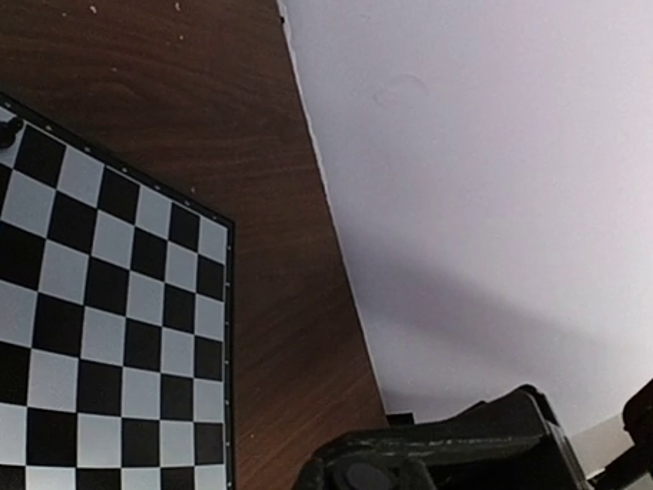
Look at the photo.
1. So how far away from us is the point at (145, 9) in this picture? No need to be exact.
Its depth is about 15 inches.
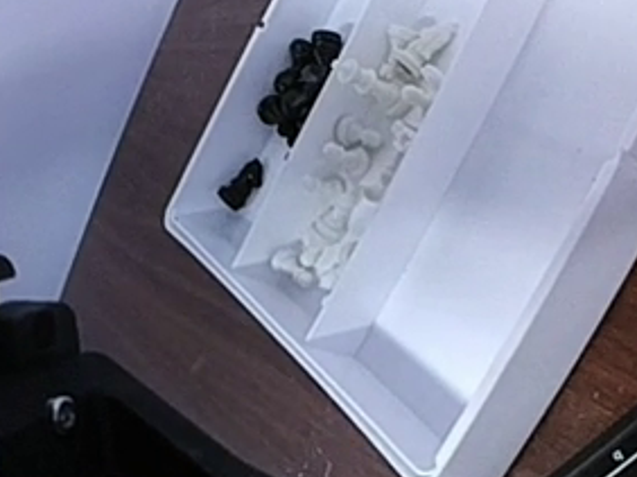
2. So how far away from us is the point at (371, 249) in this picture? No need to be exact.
Its depth is about 13 inches.
